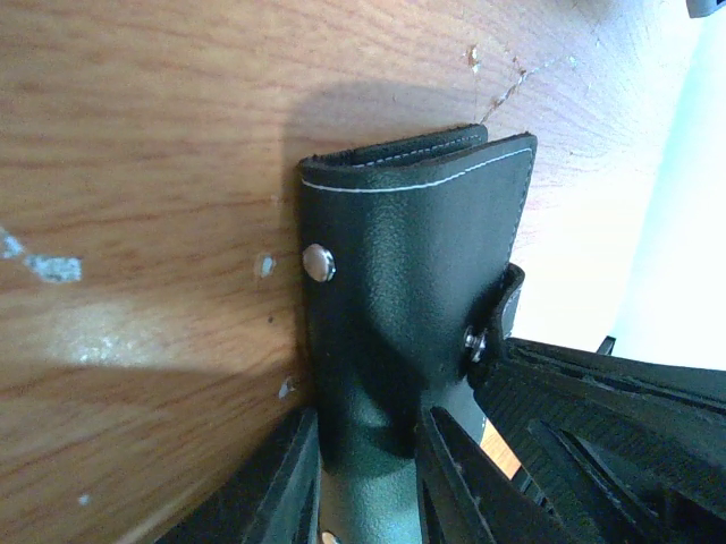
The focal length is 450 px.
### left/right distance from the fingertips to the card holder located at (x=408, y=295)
Right by 0.8 cm.

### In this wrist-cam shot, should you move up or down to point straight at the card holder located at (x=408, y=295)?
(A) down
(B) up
(B)

